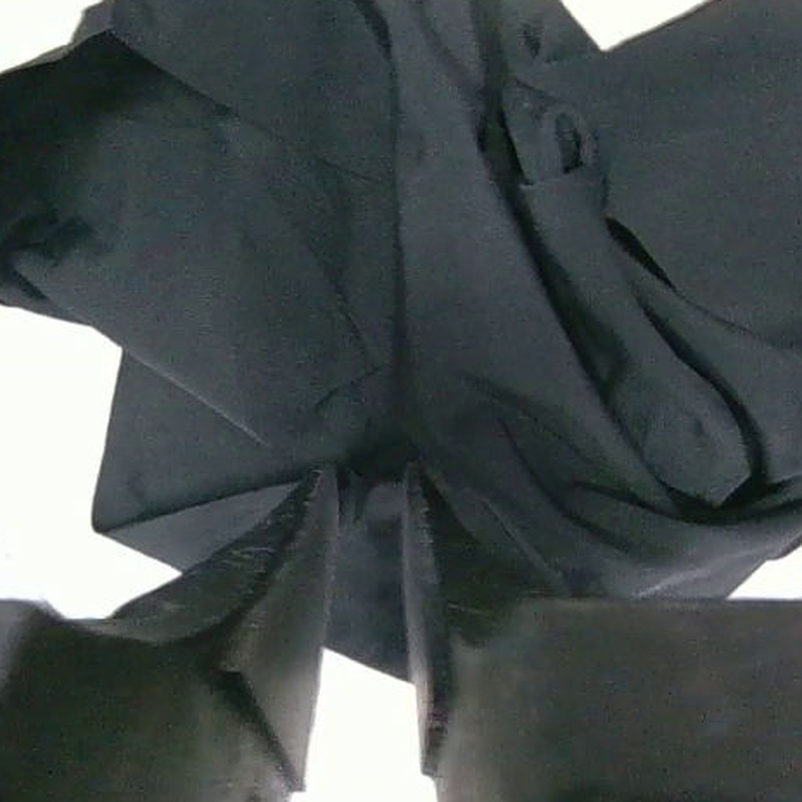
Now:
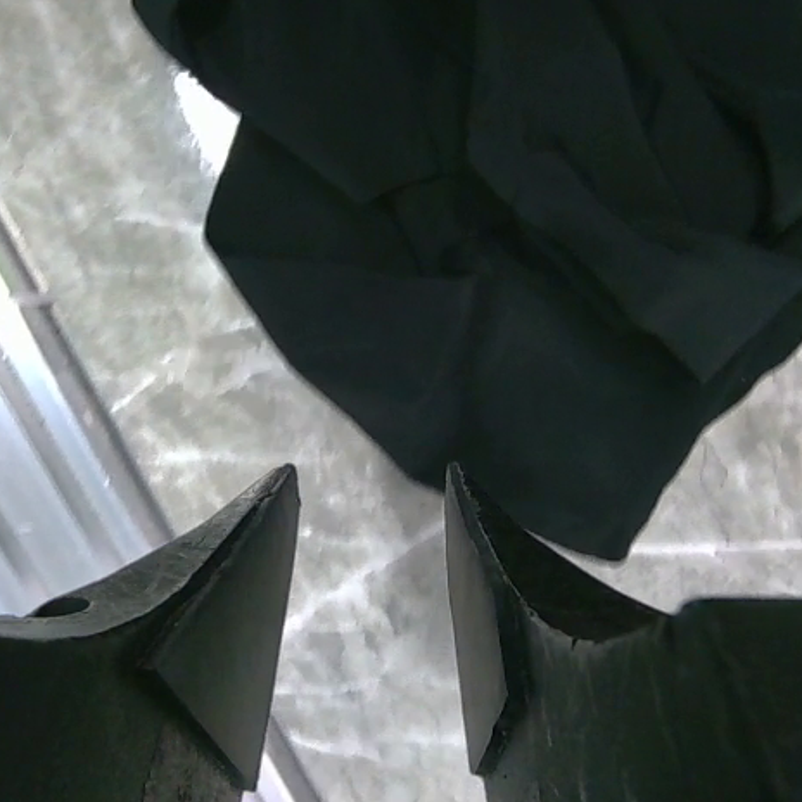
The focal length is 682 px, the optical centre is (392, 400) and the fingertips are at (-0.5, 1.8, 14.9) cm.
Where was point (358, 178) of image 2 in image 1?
[263, 419]
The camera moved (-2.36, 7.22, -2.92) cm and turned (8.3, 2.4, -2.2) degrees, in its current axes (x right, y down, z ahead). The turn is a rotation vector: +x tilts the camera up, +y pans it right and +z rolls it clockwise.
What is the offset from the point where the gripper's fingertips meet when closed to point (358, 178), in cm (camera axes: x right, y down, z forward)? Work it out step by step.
Match in image 1: (263, 419)
Lens distortion: small
Corrected for the turn = (263, 419) rotated by (-8.3, -2.4, 2.2) degrees = (228, 514)
Disparity in y = 514 - 178 = 336 px
Pixels from centre = 514 - 400 = 114 px
Depth = (focal length * move down - pixels from centre * move ahead) / disparity = (682 * 7.22 - 114 * (-2.92)) / 336 = (4924.04 - (-332.88)) / 336 = 5256.92 / 336 = 15.6 cm
Right of the camera = (x - centre x) * depth / focal length = (358 - 392) * 15.6 / 682 = -0.8 cm
Down from the camera = (y - centre y) * depth / focal length = (178 - 400) * 15.6 / 682 = -5.1 cm
From the fingertips = (right, down, depth) - fingertips = (-0.8, -5.1, 15.6) - (-0.5, 1.8, 14.9) = (-0.3, -6.9, 0.7) cm
Is that point where the fingertips would close? no
